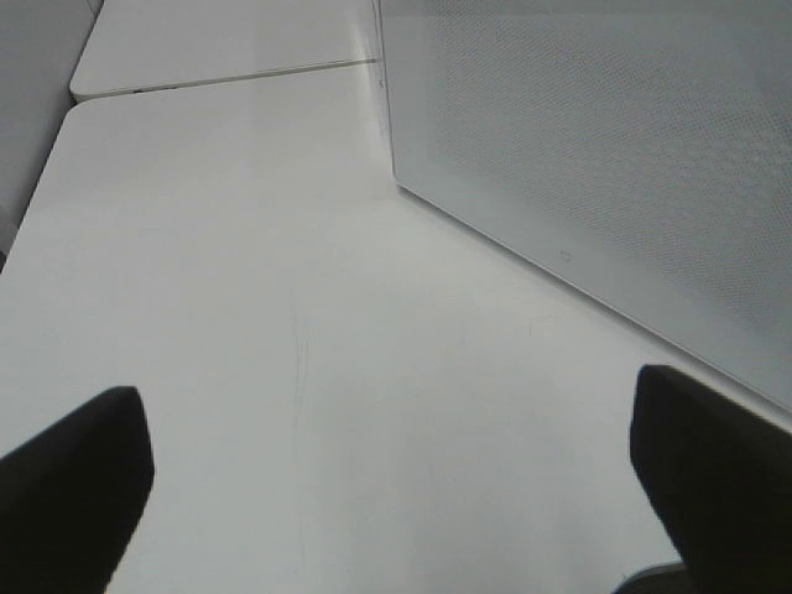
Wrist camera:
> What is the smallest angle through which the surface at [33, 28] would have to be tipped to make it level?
around 88 degrees
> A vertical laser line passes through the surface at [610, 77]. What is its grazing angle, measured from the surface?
around 0 degrees
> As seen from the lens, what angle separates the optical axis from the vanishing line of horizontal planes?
around 51 degrees
